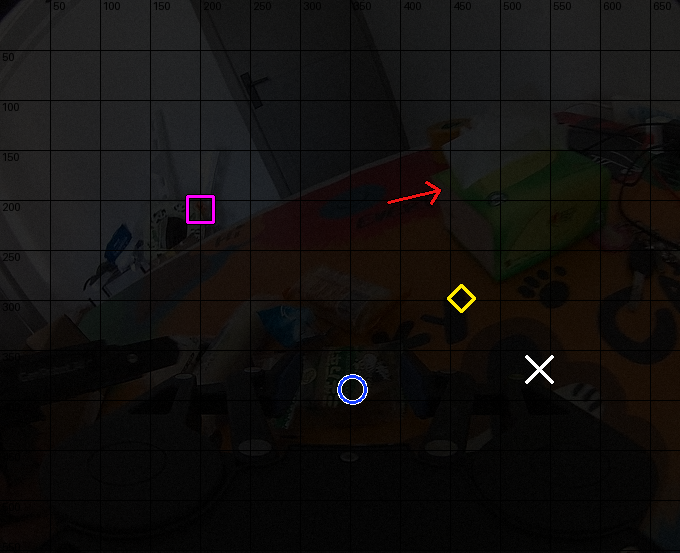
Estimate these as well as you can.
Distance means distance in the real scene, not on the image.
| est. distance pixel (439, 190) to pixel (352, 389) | 6.9in |
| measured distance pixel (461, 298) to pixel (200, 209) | 64.6in |
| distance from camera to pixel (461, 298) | 8.8in |
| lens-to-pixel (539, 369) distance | 6.2in |
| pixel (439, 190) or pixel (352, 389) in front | pixel (352, 389) |
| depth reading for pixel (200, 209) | 60.9in |
